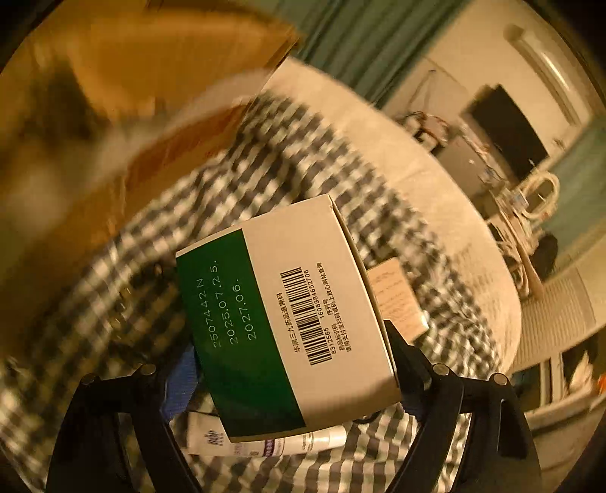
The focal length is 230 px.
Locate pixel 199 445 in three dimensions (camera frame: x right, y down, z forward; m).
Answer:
(-0.060, 0.119, 0.104)

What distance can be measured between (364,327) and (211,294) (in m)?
0.055

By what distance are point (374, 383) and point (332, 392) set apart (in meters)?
0.015

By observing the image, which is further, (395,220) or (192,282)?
(395,220)

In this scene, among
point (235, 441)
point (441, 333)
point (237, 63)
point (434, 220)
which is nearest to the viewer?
point (235, 441)

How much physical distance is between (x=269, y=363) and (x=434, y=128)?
175.1 cm

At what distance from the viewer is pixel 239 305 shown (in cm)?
8.0

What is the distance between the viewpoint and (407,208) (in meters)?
0.206

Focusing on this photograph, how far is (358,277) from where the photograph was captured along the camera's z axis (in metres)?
0.078

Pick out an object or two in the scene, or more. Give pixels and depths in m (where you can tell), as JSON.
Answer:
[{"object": "brown cardboard box", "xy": [114, 114]}, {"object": "small beige pack", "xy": [398, 300], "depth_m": 0.175}, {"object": "white tube", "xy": [265, 444], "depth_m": 0.117}]

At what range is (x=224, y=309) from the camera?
0.080 m

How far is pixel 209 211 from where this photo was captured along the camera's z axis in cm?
17.3

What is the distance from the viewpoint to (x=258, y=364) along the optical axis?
75mm

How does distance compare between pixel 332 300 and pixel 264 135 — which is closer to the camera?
pixel 332 300

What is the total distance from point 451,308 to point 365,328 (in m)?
0.177

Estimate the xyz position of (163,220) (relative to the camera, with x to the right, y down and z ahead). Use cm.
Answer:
(-9.6, -2.9, 15.0)

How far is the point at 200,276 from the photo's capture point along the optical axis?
0.083 meters

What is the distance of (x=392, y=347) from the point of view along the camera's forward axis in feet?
0.260
